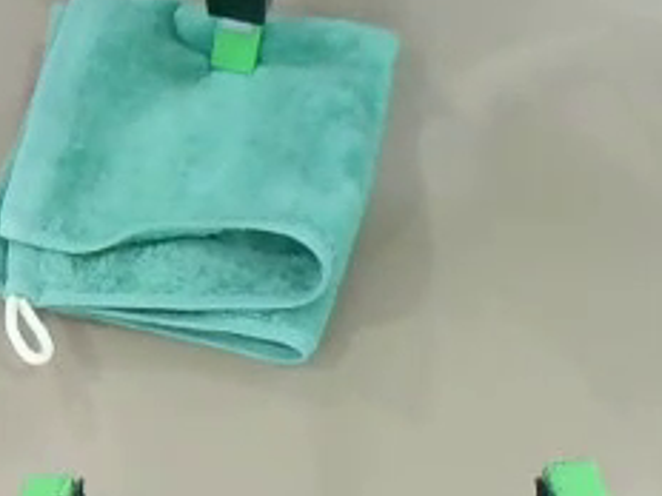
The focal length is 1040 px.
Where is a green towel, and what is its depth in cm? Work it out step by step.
Position in the image: (178, 195)
Endpoints: (25, 125), (367, 205)
Apparent span = √((367 − 25)² + (205 − 125)²) = 351 px
Physical span ≈ 17.0 cm
Depth = focal length × physical span ÷ apparent span = 1040 × 17.0 ÷ 351 = 50.4 cm
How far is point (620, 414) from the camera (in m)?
0.44
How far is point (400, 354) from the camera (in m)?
0.46
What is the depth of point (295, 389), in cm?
45.1
